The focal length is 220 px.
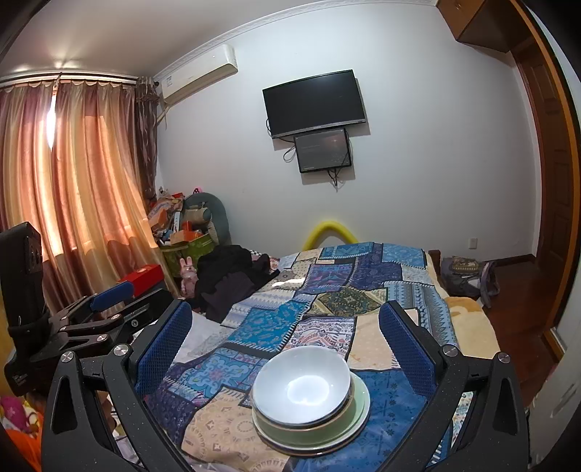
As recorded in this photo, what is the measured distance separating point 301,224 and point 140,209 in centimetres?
147.8

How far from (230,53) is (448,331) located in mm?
2379

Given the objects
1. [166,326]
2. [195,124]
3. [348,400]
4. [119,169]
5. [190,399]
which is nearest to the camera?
[166,326]

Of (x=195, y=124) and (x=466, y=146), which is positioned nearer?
(x=466, y=146)

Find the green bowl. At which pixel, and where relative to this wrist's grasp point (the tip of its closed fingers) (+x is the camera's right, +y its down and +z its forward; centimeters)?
[308,433], offset (3.0, 21.4, 8.2)

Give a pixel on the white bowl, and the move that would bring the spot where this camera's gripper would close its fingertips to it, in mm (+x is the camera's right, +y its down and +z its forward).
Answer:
(301, 387), offset (27, 206, 187)

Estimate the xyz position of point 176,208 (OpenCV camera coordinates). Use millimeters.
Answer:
(-995, -302, 1894)

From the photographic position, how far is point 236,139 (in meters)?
1.801

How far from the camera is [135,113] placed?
1712 mm

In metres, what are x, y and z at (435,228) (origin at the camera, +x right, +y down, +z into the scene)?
(1.215, -0.105, 1.506)

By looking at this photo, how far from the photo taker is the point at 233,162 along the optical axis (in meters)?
1.878

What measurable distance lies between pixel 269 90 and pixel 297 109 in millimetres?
303

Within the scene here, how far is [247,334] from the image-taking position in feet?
1.971

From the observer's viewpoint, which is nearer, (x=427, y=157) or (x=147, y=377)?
(x=147, y=377)

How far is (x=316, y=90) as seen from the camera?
1.403m

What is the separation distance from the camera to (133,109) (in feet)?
5.456

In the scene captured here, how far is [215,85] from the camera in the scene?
5.527 ft

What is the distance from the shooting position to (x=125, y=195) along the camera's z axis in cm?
162.4

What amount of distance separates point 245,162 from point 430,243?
5.592 feet
